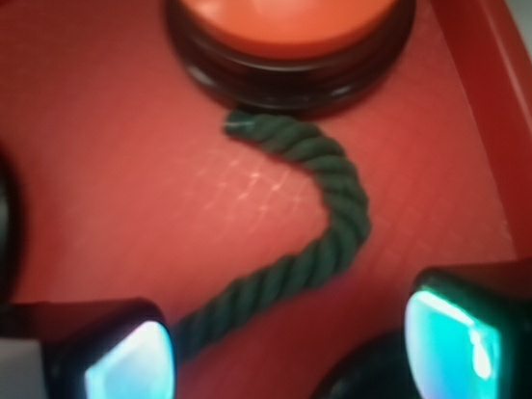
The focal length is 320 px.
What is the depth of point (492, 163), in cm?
10.9
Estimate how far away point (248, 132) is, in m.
0.10
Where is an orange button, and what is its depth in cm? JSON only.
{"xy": [285, 13], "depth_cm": 8.2}
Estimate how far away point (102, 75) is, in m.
0.11
